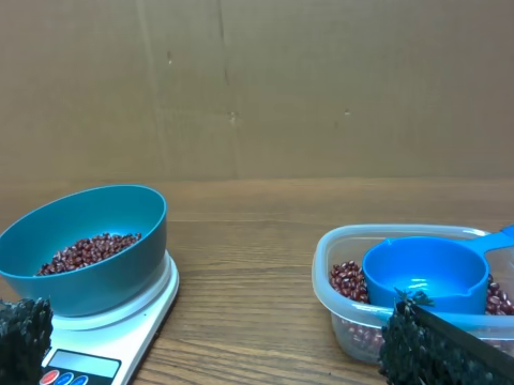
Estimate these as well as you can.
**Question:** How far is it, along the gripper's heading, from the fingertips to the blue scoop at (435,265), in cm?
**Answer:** 17.6 cm.

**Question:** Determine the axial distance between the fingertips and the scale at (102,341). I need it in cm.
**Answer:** 15.1 cm.

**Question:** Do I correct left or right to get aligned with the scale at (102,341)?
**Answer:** Left.

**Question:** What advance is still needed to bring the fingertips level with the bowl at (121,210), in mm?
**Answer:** 300 mm.

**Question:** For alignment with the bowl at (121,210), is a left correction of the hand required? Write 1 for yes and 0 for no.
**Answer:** 1

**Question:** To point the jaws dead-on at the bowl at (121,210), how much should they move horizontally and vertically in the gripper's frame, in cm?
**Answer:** Left by 12.4 cm, down by 12.4 cm.

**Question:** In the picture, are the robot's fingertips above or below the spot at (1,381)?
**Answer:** Above.

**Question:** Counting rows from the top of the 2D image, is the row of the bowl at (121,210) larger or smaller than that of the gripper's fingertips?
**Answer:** Smaller.

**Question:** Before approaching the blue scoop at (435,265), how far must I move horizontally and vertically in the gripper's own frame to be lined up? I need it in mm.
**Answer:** Right by 185 mm, down by 113 mm.

